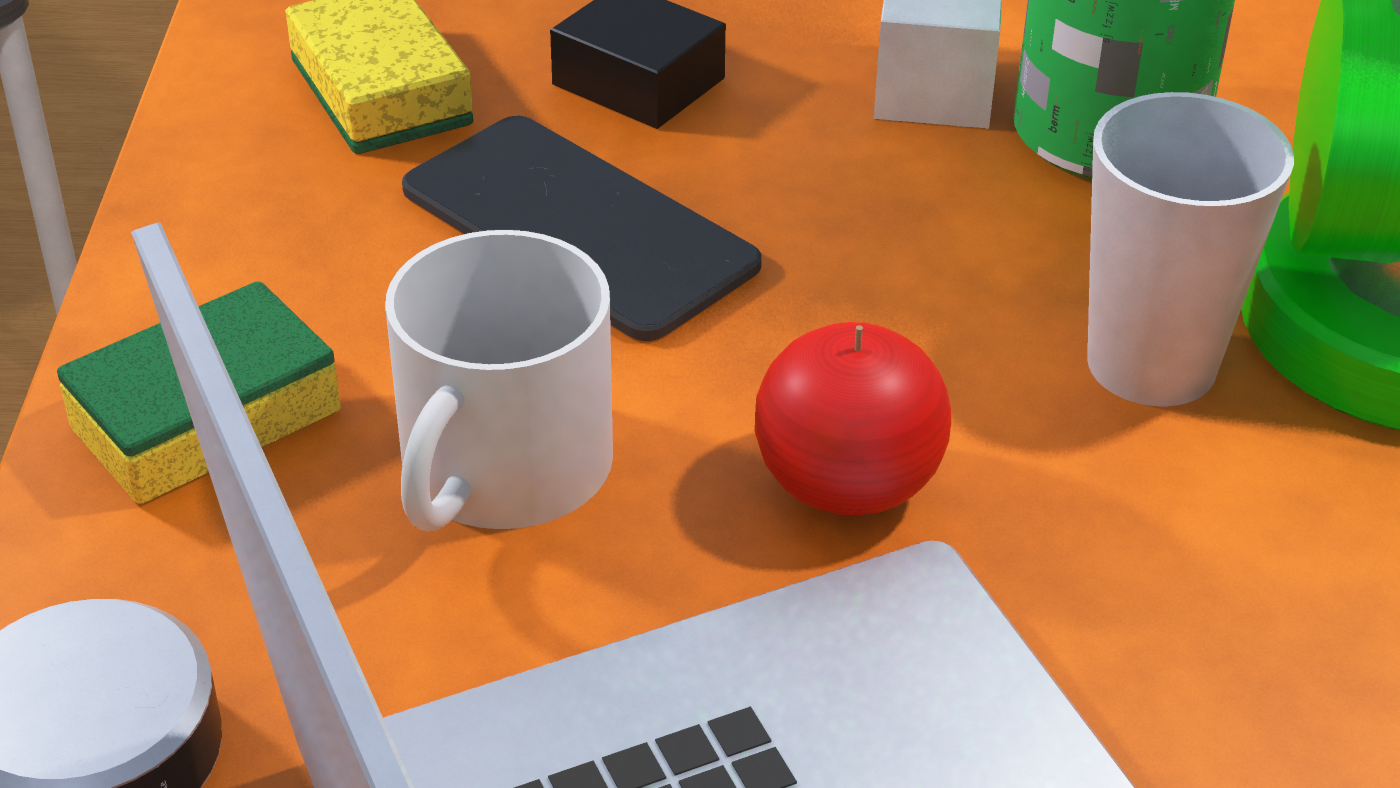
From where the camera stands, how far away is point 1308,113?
2.868 feet

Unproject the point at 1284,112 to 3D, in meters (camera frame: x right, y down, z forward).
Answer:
(0.274, -0.132, 1.035)

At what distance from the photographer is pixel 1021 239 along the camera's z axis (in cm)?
95.8

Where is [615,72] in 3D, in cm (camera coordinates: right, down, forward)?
(-3.9, -14.8, 101.4)

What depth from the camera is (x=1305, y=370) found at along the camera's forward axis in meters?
0.873

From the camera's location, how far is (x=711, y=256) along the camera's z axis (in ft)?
3.061

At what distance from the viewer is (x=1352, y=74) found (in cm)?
80.4

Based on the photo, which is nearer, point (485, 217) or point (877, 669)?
point (877, 669)

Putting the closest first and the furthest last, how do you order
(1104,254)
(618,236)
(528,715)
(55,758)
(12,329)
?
(55,758)
(528,715)
(1104,254)
(618,236)
(12,329)

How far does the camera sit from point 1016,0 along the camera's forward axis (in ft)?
3.635

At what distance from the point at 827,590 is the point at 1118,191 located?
0.184 metres

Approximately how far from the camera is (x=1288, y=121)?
3.376 ft

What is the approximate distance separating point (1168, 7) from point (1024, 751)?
354 mm

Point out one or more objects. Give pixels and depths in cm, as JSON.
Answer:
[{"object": "sponge", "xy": [150, 406], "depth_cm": 82.3}, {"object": "mug", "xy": [500, 414], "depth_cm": 78.3}]

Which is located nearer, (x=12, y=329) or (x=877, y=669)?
(x=877, y=669)

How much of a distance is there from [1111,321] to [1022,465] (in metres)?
0.067

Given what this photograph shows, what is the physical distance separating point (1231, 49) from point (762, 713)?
19.53 inches

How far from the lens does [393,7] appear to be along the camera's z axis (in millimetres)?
1040
